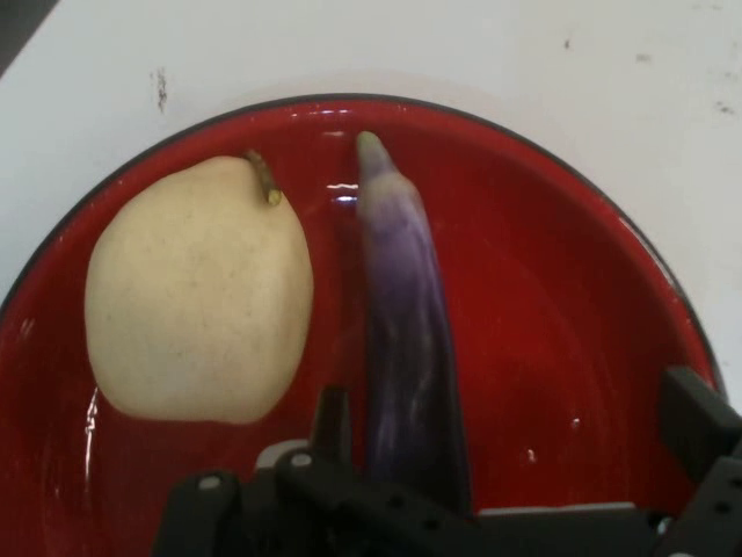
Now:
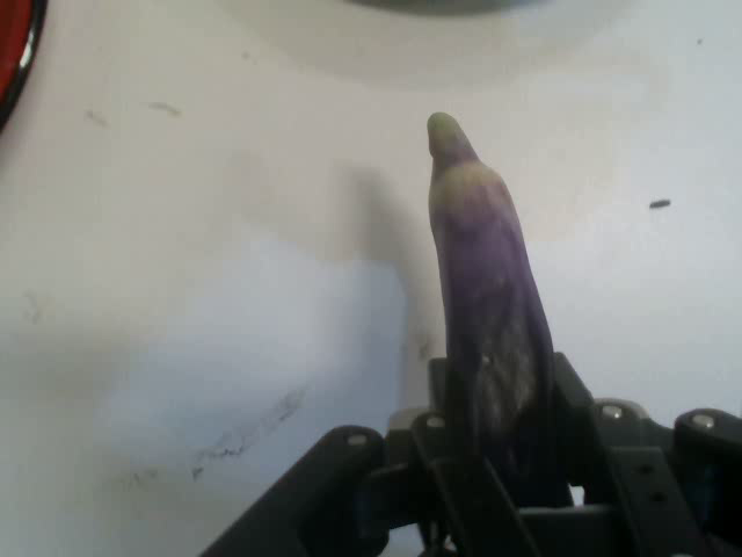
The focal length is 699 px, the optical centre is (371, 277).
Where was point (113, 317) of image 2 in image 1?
out of view
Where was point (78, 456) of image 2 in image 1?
out of view
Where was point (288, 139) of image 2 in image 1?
out of view
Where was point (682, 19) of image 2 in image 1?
out of view
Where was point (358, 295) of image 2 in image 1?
out of view
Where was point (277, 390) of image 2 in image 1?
out of view
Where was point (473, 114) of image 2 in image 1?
out of view
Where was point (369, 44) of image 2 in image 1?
out of view
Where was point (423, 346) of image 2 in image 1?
out of view
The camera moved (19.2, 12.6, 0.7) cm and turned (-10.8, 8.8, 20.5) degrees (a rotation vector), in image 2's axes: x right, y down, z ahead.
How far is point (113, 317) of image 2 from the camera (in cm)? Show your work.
In image 1: out of view, so can't triangulate
Estimated depth ≈ 25.8 cm
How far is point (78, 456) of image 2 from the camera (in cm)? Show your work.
In image 1: out of view, so can't triangulate
Estimated depth ≈ 25.6 cm
